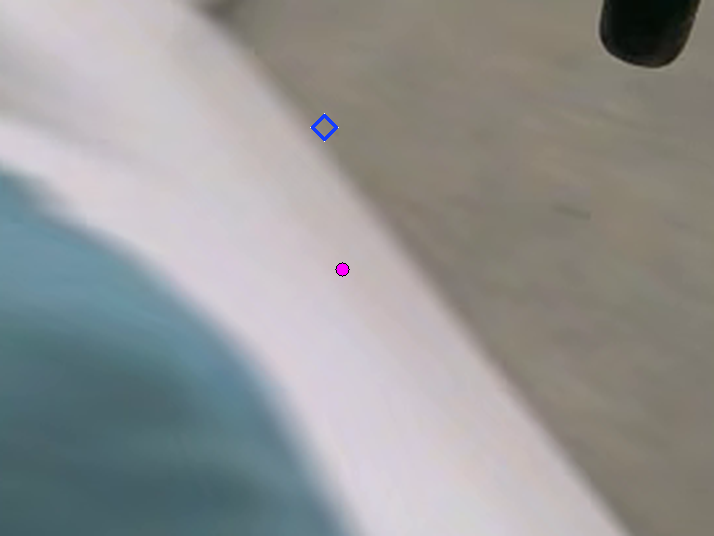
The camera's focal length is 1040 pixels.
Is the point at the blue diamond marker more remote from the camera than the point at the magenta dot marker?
yes
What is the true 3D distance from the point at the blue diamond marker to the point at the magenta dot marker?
My estimate is 211 mm.
